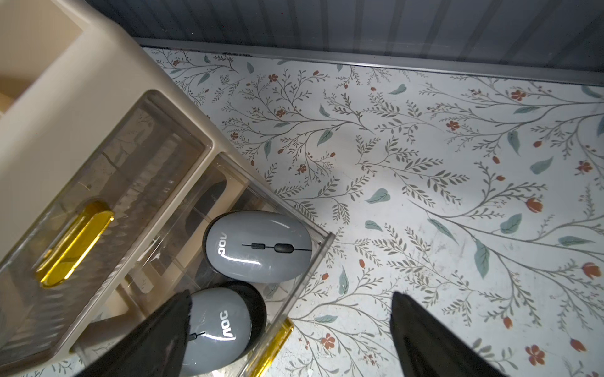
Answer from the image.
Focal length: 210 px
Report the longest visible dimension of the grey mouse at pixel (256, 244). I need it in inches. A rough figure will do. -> 4 in
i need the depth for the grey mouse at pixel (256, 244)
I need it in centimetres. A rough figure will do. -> 18 cm
